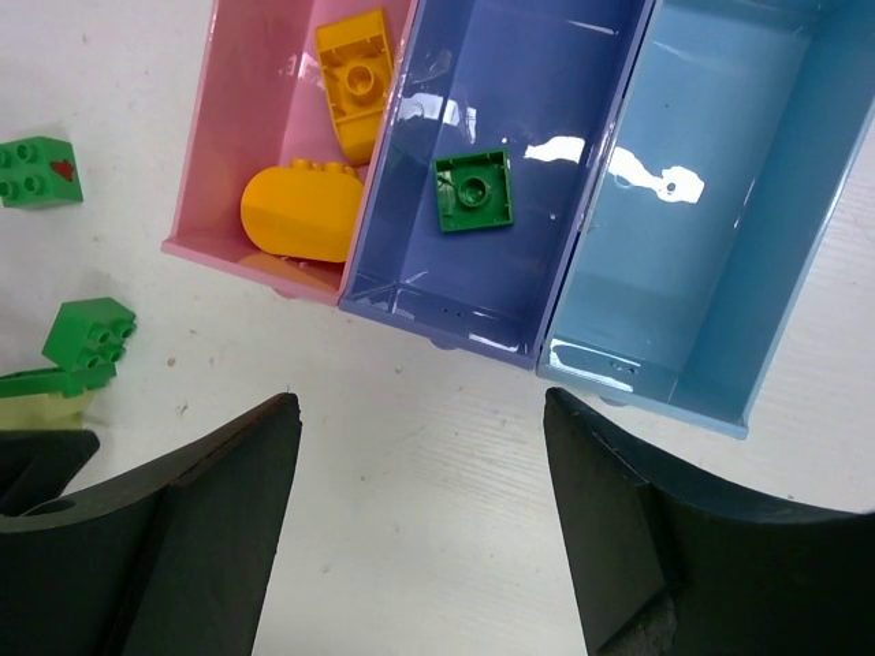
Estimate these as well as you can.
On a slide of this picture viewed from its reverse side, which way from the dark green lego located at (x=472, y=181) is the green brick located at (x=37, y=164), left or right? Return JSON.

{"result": "right"}

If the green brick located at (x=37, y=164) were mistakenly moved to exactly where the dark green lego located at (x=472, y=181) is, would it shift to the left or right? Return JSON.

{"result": "right"}

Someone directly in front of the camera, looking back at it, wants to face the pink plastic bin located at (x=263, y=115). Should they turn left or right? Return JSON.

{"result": "right"}

